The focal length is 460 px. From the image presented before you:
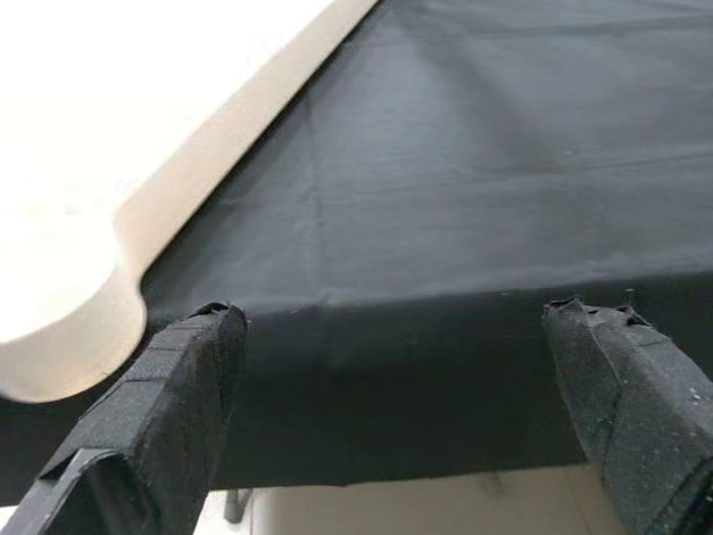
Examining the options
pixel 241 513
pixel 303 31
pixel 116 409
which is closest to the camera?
pixel 116 409

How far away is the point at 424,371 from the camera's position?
0.187 meters

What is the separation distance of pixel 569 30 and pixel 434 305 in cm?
32.5

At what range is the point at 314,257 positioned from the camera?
20.0cm

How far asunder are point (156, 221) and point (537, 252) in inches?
6.35

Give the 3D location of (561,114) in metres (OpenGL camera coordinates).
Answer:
(0.125, 0.094, -0.282)

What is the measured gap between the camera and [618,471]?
0.078 meters

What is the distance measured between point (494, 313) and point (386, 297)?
0.044 metres

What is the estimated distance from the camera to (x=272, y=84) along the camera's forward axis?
0.279m

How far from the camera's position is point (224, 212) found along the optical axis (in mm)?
225

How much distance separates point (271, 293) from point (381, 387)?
5.9 cm

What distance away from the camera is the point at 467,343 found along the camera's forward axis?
187 mm

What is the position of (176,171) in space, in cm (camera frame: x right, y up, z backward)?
(-8.2, 4.4, -20.8)

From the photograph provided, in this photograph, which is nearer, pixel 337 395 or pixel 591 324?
pixel 591 324

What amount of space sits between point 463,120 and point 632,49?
175 mm

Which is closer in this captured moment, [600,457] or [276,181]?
[600,457]

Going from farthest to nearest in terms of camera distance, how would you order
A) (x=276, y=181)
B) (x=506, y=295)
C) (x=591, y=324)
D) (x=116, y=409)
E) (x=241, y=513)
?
(x=241, y=513)
(x=276, y=181)
(x=506, y=295)
(x=591, y=324)
(x=116, y=409)

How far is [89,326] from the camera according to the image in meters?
0.144

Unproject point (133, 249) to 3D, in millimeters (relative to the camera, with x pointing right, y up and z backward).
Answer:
(-88, 7, -181)

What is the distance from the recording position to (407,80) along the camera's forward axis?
32.7cm

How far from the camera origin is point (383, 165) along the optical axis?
25.0 centimetres

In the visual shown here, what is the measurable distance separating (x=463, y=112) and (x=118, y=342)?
0.234m

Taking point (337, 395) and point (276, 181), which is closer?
point (337, 395)
